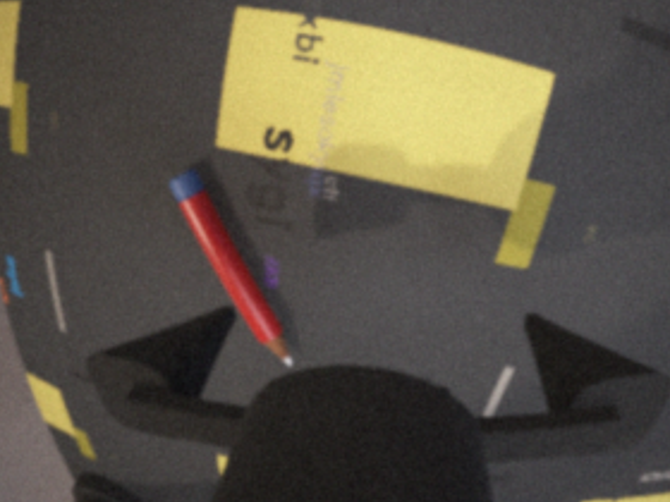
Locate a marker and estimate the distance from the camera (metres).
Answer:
[228,261], 0.176 metres

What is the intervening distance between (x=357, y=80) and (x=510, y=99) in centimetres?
5.7

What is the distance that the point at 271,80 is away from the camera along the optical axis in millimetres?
153

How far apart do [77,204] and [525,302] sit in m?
0.221

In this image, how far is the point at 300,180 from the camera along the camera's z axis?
168 mm

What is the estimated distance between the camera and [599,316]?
17.2 centimetres

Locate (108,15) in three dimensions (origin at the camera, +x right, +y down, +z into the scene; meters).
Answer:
(-0.104, -0.098, 0.151)

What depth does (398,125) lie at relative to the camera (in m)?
0.152

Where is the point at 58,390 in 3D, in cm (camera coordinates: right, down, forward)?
(-21.0, 10.7, 26.8)

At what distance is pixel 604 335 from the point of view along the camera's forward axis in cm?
17.6

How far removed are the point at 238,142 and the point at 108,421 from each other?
234mm

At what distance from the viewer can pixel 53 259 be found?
0.212 metres

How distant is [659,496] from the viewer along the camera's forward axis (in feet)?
0.759

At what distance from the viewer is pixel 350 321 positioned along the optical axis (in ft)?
0.631

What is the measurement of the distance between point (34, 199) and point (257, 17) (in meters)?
0.160
